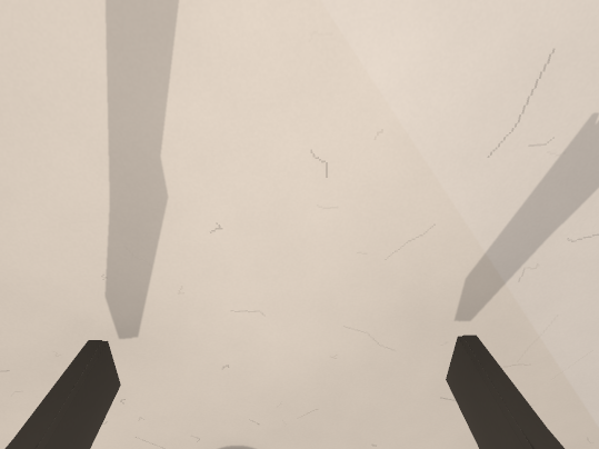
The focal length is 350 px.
[INFO] pixel (412, 363) camera range: 4.7 in
[INFO] pixel (5, 382) camera range: 4.4 in
[INFO] pixel (5, 382) to pixel (180, 291) straight line: 2.7 in
